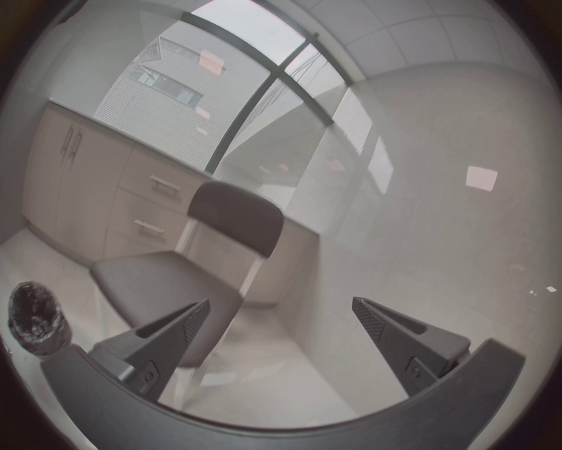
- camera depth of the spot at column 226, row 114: 95.2 centimetres.
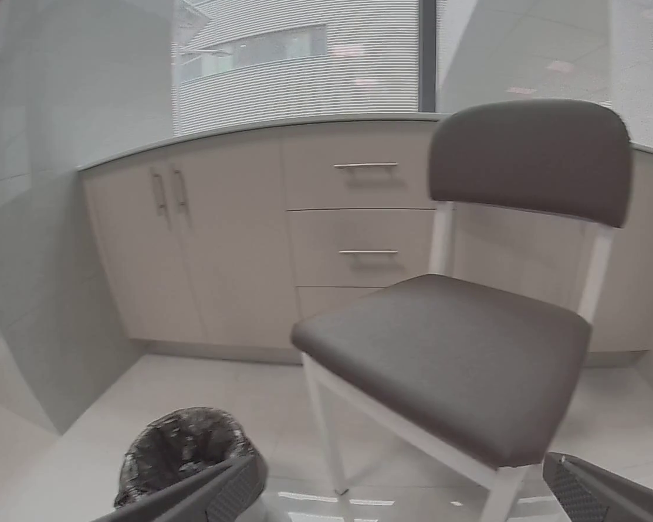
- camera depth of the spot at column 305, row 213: 83.7 centimetres.
